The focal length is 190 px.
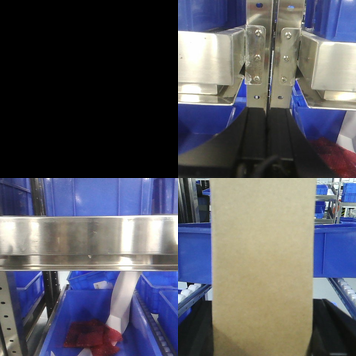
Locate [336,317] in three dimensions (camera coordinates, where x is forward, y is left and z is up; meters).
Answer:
(0.087, -0.031, -0.023)

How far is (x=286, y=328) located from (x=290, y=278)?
0.024 meters

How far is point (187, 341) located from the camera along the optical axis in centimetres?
7.0

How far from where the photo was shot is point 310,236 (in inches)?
3.21

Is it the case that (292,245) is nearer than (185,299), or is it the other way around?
(292,245)

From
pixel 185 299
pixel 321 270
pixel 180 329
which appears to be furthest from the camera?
pixel 321 270

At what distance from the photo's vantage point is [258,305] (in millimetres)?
85

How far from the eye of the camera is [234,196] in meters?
0.078

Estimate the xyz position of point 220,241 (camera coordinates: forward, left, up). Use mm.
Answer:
(80, 20, 11)

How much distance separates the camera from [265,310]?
0.086 meters

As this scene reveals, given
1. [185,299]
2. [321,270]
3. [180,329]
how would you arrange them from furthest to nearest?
[321,270]
[185,299]
[180,329]

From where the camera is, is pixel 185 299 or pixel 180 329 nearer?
pixel 180 329

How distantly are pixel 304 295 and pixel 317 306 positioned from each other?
19 mm

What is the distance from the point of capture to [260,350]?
0.289ft

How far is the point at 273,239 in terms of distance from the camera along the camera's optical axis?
80 mm

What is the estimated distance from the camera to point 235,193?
78 mm

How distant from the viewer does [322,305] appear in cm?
10.1

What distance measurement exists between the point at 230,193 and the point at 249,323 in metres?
0.058

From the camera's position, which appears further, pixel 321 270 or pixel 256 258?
pixel 321 270

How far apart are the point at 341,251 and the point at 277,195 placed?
1.937 feet

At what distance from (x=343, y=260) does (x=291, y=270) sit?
1.956 ft

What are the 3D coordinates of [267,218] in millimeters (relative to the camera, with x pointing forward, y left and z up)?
(78, 0, 21)

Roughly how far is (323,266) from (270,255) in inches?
23.15
